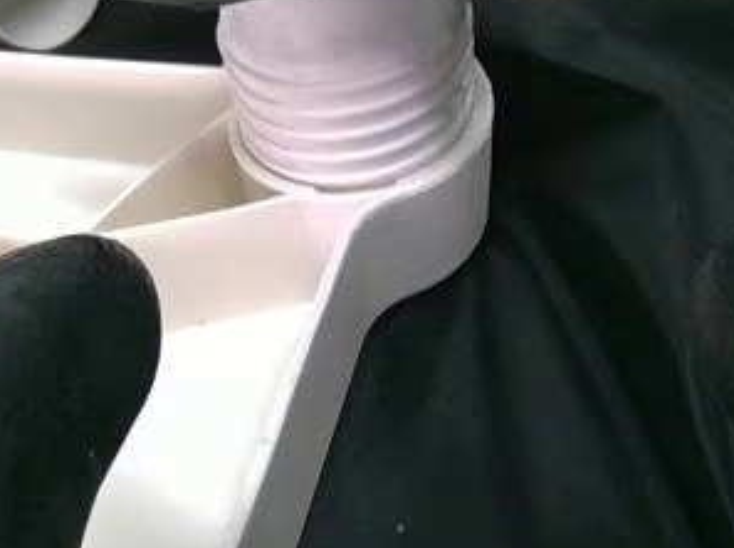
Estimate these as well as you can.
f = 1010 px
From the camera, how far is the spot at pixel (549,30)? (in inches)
11.3
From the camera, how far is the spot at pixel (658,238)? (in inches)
9.2
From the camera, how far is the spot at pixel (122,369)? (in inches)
3.5
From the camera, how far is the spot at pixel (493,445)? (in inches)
8.1
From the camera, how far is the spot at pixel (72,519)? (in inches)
3.0
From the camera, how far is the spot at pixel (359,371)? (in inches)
8.8
